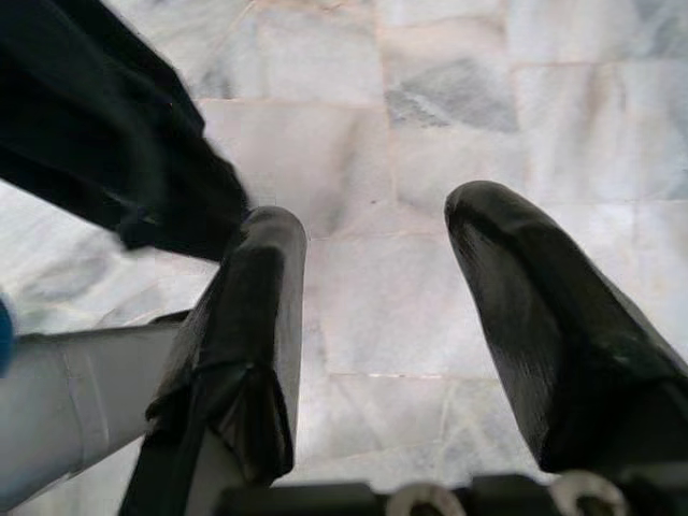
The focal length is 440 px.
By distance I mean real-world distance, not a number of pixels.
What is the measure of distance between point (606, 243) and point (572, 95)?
0.290 m

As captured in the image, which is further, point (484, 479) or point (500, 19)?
point (500, 19)

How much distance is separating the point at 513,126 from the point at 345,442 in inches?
25.39

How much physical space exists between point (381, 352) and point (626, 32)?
77.3 cm

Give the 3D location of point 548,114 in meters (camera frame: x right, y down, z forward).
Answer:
(0.386, -0.260, 0.815)

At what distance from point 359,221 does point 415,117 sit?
229 millimetres

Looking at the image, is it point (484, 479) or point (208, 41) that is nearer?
point (484, 479)

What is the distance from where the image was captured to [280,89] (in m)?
0.839

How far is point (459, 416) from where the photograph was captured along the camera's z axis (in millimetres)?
721

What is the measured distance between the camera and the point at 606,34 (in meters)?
0.836

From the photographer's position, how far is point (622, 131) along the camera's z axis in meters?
0.808

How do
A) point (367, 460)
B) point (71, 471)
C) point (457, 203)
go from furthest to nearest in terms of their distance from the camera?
point (367, 460) > point (71, 471) > point (457, 203)

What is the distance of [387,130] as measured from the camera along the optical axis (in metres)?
0.815

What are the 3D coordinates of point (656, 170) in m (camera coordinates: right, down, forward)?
(0.576, -0.150, 0.796)

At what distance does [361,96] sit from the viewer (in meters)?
0.830

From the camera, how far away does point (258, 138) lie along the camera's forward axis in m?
0.824

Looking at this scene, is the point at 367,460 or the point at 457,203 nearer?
the point at 457,203

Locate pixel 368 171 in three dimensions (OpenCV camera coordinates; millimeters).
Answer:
(43, -149, 802)

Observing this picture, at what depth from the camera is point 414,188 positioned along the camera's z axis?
2.600 ft

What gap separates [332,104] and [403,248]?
1.018 ft

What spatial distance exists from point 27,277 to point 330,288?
0.569m

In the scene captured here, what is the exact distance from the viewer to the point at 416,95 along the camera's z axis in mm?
826

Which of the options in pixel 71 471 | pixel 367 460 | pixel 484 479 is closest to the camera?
pixel 484 479
